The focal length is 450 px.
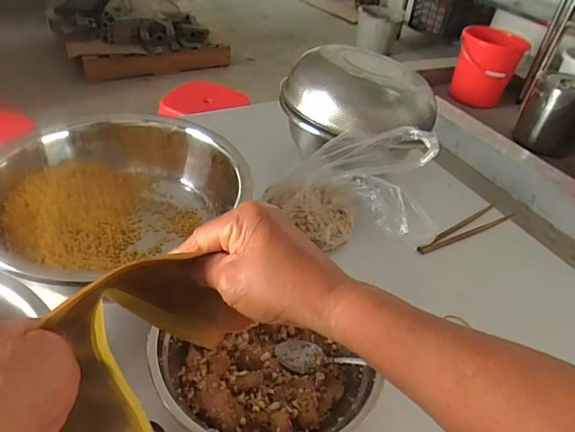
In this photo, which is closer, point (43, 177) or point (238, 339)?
point (238, 339)

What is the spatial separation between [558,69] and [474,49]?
1.320 feet

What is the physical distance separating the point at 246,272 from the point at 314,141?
1.924ft

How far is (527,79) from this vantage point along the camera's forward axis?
2.258m

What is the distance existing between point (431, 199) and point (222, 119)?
0.462 metres

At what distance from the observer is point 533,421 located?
0.216 m

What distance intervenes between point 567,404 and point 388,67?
27.77 inches

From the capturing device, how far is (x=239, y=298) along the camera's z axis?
0.864ft

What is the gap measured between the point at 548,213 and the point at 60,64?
204.6 cm

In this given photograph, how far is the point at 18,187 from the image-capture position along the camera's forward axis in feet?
2.019

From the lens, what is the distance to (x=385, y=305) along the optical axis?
248 millimetres

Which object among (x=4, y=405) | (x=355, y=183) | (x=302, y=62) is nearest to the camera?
(x=4, y=405)

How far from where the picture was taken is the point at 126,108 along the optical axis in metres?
2.003

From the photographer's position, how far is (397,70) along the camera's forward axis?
80.9cm

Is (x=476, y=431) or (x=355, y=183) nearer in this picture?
(x=476, y=431)

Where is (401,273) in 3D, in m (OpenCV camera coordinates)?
(0.197, 0.100, 0.779)

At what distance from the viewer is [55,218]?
0.595 meters

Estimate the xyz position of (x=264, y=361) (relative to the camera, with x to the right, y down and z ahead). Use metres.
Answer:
(-0.025, 0.162, 0.502)

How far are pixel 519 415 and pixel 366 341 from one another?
0.262 ft

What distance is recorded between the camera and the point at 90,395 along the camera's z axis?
0.272 meters

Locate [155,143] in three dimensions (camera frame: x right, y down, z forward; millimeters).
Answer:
(-193, -106, 659)

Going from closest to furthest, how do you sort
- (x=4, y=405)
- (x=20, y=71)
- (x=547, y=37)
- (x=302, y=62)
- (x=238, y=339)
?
1. (x=4, y=405)
2. (x=238, y=339)
3. (x=302, y=62)
4. (x=20, y=71)
5. (x=547, y=37)

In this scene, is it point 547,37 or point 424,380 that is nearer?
point 424,380
